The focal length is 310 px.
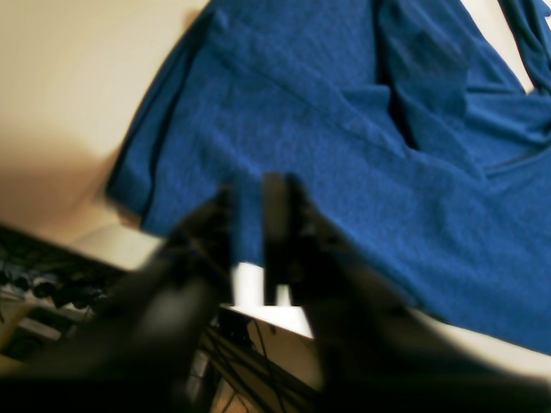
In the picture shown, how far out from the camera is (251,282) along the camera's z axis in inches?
7.33

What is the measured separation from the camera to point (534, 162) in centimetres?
34.2

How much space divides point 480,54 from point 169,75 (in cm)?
30.8

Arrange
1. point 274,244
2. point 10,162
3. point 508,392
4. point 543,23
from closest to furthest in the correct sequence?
point 508,392 < point 274,244 < point 10,162 < point 543,23

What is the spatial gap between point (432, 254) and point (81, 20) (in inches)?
11.26

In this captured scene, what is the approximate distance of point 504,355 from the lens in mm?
294

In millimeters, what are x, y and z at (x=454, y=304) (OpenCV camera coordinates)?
(146, 81, 262)

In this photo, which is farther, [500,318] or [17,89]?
[500,318]

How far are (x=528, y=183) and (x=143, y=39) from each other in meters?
0.380

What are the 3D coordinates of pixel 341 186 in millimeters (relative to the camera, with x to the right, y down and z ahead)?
(48, -14, 231)

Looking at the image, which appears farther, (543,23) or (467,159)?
(543,23)

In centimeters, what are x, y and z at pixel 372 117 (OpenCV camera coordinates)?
(7.7, -7.1, 25.3)

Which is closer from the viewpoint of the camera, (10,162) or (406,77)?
(10,162)

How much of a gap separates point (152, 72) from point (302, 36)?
0.118m

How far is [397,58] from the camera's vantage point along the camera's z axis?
263 millimetres

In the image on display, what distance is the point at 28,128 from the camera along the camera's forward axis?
5.71 inches

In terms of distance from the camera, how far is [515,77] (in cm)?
34.9

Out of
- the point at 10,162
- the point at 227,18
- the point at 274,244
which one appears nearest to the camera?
the point at 274,244

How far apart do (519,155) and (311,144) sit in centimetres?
25.2

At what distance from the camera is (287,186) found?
10.8 cm

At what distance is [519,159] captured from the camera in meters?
0.331

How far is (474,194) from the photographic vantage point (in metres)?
0.281

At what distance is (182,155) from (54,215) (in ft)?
0.232
